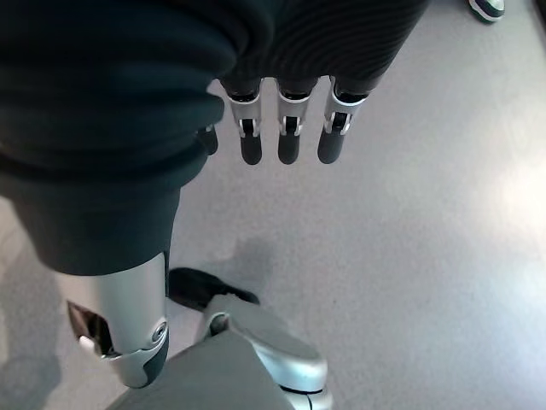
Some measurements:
**Give me the difference in range between the point at (462,114) and the point at (155,168), the first being farther.**
25.9in.

**please estimate depth for the point at (465,286)**
24.3in.

**How far from the camera would you say the point at (262,204) is?**
23.6in.

